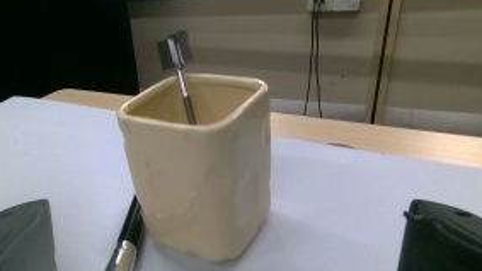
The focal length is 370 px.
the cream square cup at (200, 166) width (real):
9.6 centimetres
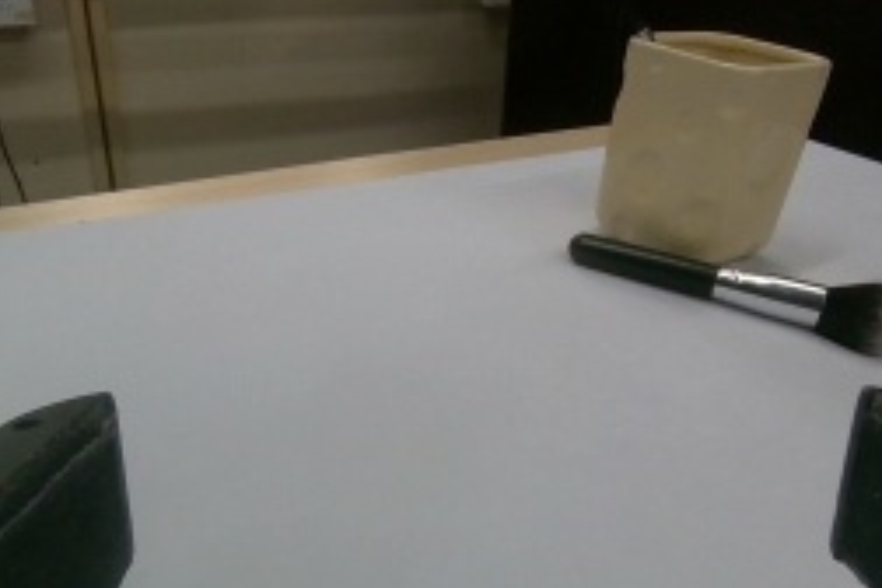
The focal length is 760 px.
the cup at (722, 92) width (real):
9.6 centimetres
